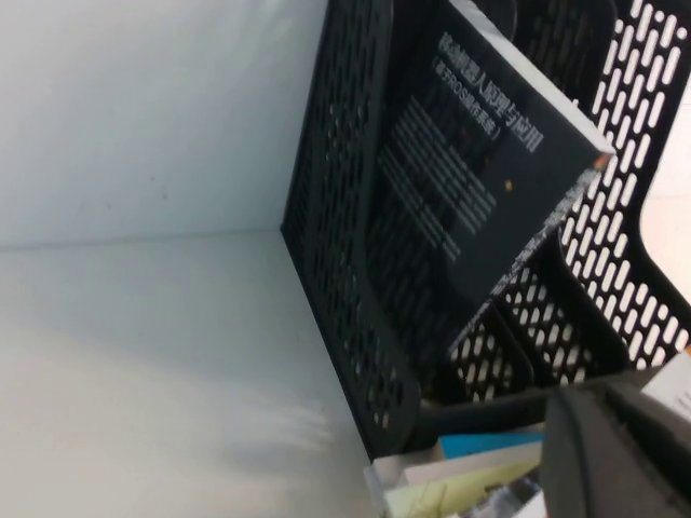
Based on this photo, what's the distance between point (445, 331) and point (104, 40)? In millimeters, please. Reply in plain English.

Roughly 304 mm in a straight line.

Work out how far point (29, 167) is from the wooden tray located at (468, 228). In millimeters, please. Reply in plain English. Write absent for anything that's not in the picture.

absent

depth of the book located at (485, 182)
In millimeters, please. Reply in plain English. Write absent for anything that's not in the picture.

It's roughly 406 mm from the lens.

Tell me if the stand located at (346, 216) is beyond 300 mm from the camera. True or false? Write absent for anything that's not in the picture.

true

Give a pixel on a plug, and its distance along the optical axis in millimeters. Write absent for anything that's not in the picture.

absent

